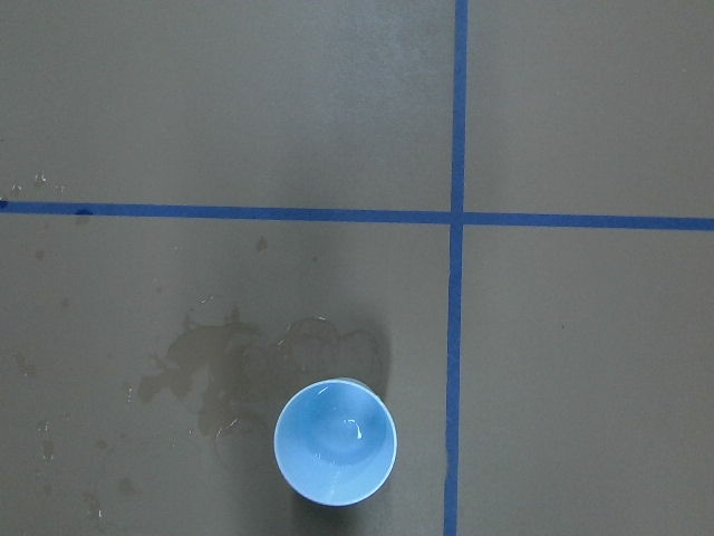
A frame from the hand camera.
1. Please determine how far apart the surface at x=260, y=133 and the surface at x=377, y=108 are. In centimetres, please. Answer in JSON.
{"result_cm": 9.8}
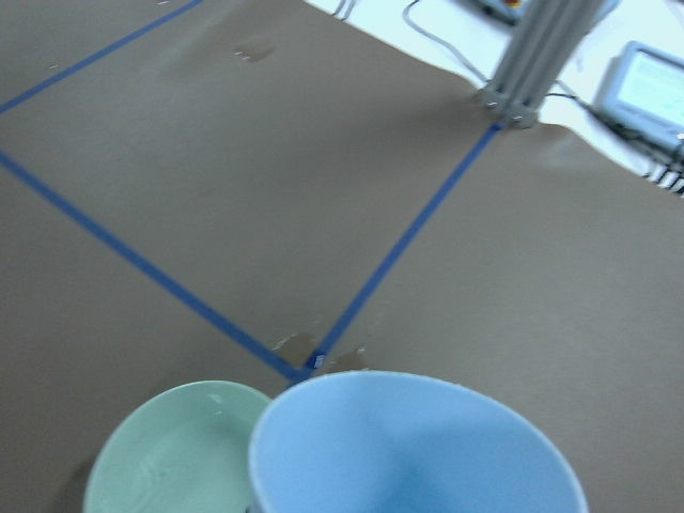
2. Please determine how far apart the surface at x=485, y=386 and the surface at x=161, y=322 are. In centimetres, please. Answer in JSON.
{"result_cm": 25.7}
